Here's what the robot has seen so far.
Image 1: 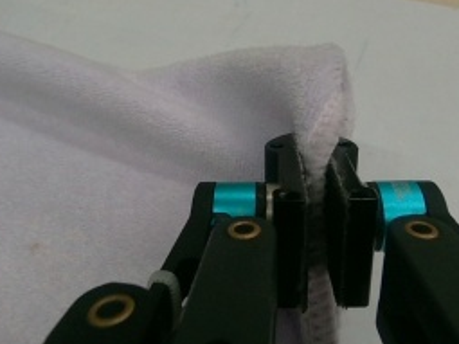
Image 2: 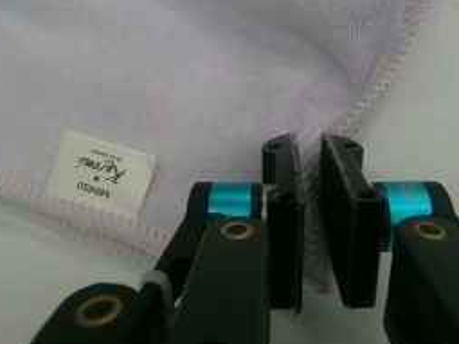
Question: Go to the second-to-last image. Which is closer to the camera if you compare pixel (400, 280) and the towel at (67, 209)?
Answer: Pixel (400, 280)

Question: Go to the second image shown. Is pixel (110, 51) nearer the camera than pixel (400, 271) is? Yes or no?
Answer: No

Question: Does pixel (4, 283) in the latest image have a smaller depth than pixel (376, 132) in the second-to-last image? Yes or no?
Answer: Yes

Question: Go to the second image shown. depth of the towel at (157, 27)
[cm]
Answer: ~13.6 centimeters

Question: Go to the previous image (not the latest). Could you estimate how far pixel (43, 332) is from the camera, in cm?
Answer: ~13.2 centimeters

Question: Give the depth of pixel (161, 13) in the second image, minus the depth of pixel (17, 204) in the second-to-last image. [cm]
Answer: -2.3 centimeters

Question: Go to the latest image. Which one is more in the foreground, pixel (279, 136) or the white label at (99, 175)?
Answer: Pixel (279, 136)

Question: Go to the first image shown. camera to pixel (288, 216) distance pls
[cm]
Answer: ~7.9 centimeters

